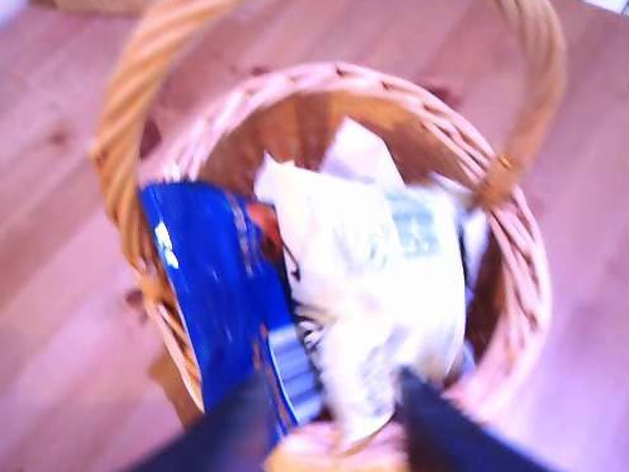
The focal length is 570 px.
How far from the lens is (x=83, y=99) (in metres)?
0.495

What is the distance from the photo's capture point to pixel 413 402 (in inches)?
4.32

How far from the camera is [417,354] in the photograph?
0.736ft

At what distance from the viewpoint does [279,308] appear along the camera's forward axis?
0.228 meters

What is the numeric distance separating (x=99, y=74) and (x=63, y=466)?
329 mm

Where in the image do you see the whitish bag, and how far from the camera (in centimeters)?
(373, 268), 21.9 centimeters

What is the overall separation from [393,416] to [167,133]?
0.324m

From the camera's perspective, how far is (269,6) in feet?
1.736

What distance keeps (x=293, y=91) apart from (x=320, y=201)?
11.5 centimetres

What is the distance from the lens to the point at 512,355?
0.231m

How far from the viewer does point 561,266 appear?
0.377 m

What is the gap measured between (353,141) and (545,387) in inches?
7.38

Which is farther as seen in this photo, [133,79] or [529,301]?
[529,301]

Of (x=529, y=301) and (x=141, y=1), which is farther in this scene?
(x=141, y=1)

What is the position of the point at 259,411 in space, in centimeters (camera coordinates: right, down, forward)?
(-1.1, 3.5, 11.3)

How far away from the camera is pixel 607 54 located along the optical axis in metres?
0.463

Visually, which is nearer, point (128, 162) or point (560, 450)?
point (128, 162)

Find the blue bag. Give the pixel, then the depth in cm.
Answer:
(217, 293), 20.6 cm

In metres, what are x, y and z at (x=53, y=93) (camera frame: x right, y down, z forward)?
(-0.227, -0.124, 0.502)
